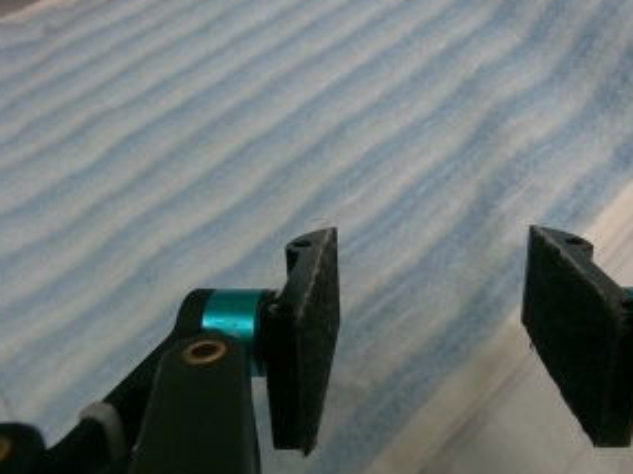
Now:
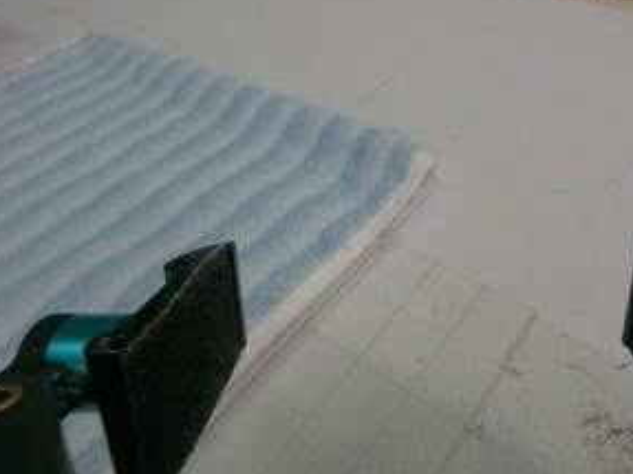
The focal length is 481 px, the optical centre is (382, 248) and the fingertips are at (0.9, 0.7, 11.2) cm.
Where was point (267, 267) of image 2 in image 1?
[568, 175]
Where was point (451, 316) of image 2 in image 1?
out of view
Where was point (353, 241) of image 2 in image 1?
out of view
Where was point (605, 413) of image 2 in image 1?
out of view
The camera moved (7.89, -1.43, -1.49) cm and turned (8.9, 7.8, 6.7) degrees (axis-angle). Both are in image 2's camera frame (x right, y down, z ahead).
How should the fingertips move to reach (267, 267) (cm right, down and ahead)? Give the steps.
Same point in image 1: (568, 175)
Lens distortion: small
Without the rotation = (568, 175) rotated by (-8.9, -7.8, -6.7) degrees = (489, 235)
Shift in x = 489 − 267 = 222 px
Pixels from centre = 489 − 382 = 107 px
Depth = (focal length × move right − pixels from centre × move ahead) ÷ shift = (481 × 7.89 − 107 × (-1.49)) ÷ 222 = (3795.09 − (-159.43)) ÷ 222 = 3954.52 ÷ 222 = 17.8 cm
Right of the camera = (x − centre x) × depth ÷ focal length = (267 − 382) × 17.8 ÷ 481 = -4.3 cm
Down from the camera = (y − centre y) × depth ÷ focal length = (267 − 248) × 17.8 ÷ 481 = 0.7 cm
Offset = (right, down, depth) − fingertips = (-4.3, 0.7, 17.8) − (0.9, 0.7, 11.2) = (-5.2, 0.0, 6.6) cm
Between the fingers? no
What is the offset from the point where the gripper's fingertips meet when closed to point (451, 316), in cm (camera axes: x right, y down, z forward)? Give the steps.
Same point in image 1: out of view, so can't triangulate
Estimated depth ≈ 16.2 cm
Right of the camera = (x − centre x) × depth ÷ focal length = (451 − 382) × 16.2 ÷ 481 = 2.3 cm
Down from the camera = (y − centre y) × depth ÷ focal length = (316 − 248) × 16.2 ÷ 481 = 2.3 cm
Offset = (right, down, depth) − fingertips = (2.3, 2.3, 16.2) − (0.9, 0.7, 11.2) = (1.4, 1.6, 5.0) cm
Between the fingers? no
